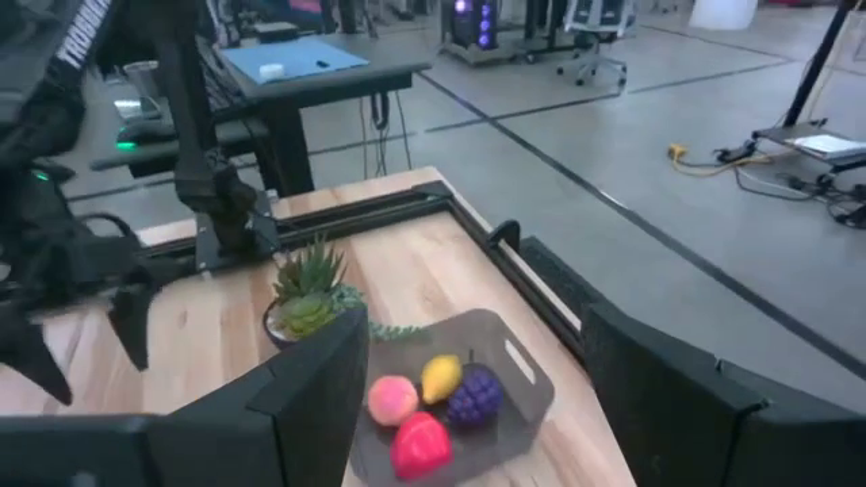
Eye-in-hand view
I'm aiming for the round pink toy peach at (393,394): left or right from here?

left

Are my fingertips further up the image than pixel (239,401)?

yes

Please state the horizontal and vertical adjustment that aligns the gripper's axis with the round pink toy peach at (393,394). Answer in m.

left by 0.055, then down by 0.245

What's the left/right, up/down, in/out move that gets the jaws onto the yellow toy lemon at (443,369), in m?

left by 0.003, then down by 0.237, then forward by 0.303

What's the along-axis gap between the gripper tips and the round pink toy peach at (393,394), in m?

0.273

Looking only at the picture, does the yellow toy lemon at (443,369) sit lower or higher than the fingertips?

lower

